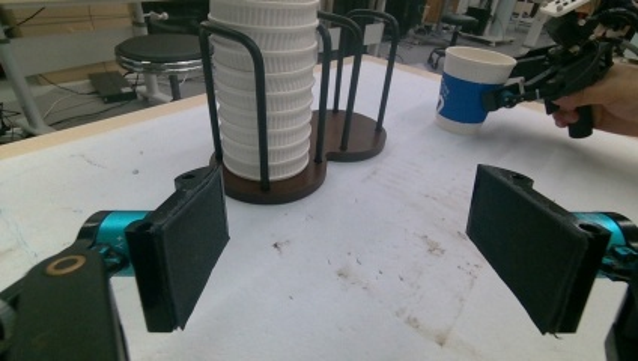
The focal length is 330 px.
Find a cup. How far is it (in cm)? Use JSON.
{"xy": [477, 68], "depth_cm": 36.6}
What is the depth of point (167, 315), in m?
0.069
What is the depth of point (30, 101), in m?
1.365
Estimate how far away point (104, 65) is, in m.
2.095
